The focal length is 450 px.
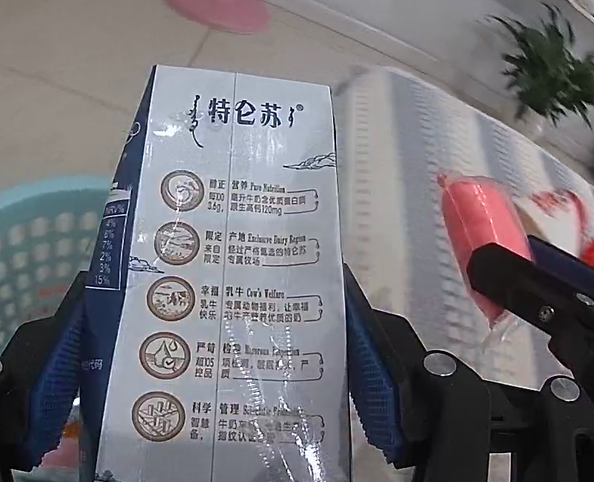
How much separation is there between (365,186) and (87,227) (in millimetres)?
223

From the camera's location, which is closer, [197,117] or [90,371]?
[90,371]

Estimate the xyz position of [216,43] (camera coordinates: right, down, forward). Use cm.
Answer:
(-21.8, -55.3, 117.9)

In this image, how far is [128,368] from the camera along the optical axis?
91 mm

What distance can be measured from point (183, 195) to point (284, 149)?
3.0 centimetres

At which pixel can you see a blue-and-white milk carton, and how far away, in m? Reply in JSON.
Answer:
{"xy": [223, 326], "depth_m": 0.100}

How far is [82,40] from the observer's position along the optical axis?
95.1cm

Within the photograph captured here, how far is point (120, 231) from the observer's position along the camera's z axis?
103 mm

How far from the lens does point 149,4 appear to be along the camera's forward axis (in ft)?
3.90

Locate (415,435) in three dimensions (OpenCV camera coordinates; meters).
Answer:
(0.022, 0.035, 0.073)

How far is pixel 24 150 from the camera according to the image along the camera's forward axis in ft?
2.27

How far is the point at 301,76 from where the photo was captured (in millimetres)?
1250

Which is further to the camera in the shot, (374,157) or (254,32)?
(254,32)

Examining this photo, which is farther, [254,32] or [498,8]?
[498,8]

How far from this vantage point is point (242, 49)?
4.014ft

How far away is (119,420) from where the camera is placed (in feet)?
0.28

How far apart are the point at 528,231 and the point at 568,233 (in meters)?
0.04

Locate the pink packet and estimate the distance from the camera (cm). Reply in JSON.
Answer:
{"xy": [481, 231], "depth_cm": 16.6}

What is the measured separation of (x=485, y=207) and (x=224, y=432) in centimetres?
12.8
